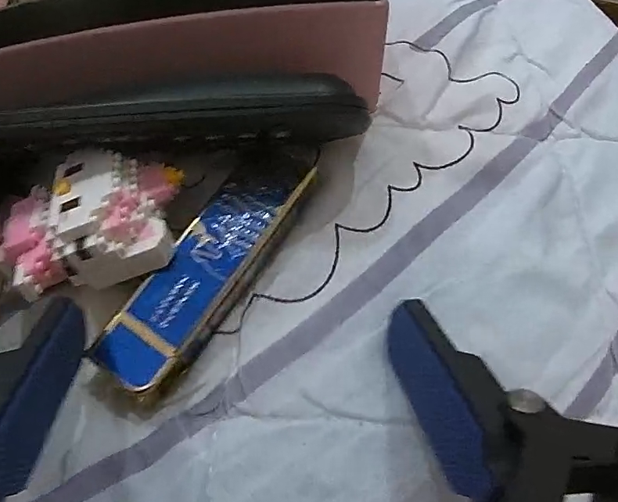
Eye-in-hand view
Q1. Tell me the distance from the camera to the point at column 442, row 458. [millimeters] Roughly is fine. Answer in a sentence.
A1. In this image, the depth of the point at column 442, row 458 is roughly 87 millimetres.

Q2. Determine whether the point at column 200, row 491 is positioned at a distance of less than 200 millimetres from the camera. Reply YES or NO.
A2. YES

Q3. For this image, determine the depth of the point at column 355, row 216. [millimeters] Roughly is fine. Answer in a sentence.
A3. Relative to the camera, the point at column 355, row 216 sits at a depth of 141 millimetres.

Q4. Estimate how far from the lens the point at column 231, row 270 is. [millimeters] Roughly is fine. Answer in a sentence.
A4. In camera coordinates, the point at column 231, row 270 has a depth of 121 millimetres.

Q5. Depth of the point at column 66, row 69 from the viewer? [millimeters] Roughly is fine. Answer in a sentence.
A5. The depth of the point at column 66, row 69 is 122 millimetres.

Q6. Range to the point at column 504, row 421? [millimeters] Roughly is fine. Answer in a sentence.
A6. The image puts the point at column 504, row 421 at a depth of 77 millimetres.

